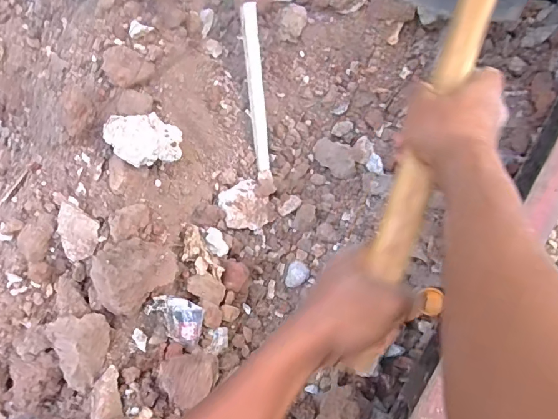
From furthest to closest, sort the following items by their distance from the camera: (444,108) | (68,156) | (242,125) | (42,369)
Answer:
(242,125)
(68,156)
(42,369)
(444,108)

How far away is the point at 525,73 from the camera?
31.09 inches

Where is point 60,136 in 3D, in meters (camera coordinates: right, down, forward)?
(-0.327, -0.109, 0.595)

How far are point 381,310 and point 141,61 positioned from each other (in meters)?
0.499

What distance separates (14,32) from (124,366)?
0.578m

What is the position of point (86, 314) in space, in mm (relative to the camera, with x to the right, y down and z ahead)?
(-271, 148, 545)

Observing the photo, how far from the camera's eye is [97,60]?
591 mm

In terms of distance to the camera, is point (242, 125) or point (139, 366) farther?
point (242, 125)

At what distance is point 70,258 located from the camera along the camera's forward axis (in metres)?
0.577

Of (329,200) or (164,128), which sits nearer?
(164,128)

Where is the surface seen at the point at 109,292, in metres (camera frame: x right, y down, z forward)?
(-0.225, 0.110, 0.518)

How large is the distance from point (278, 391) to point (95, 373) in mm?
371

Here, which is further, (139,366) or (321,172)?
(321,172)

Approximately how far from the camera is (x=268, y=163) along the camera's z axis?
75.4cm

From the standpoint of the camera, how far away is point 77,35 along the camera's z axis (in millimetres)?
593

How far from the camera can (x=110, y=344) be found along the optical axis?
0.545 metres

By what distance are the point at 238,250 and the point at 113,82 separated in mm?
318

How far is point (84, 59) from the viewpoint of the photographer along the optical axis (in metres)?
0.593

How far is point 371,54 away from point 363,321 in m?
0.614

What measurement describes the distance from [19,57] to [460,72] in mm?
652

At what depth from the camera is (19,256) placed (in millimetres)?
582

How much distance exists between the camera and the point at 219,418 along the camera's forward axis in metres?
0.250

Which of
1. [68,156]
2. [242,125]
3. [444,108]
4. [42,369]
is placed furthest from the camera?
[242,125]
